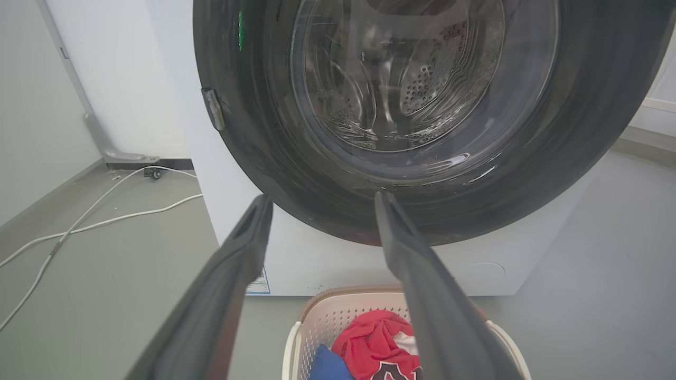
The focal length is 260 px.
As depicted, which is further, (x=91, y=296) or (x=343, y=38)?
(x=91, y=296)

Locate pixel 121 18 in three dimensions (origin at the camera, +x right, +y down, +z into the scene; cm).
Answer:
(-66.1, -50.6, 76.1)

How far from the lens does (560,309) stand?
0.555 meters

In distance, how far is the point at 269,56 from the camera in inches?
11.20

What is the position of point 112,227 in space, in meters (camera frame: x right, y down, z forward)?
(-0.690, 0.140, 0.780)

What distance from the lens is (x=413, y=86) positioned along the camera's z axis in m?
0.354

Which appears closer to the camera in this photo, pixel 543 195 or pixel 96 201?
pixel 543 195

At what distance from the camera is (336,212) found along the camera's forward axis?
14.65 inches

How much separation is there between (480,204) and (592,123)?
0.516 ft

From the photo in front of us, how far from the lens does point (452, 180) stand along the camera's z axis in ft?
1.180

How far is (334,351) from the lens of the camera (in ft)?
1.450

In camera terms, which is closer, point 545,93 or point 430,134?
point 545,93

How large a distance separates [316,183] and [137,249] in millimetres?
663

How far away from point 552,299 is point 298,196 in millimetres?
651

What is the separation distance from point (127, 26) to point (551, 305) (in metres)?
1.392

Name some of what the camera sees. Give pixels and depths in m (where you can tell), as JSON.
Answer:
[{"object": "door", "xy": [581, 132], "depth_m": 0.296}, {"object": "white cable", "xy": [105, 221]}]

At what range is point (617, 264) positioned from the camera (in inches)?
25.65

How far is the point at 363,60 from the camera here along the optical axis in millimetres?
332
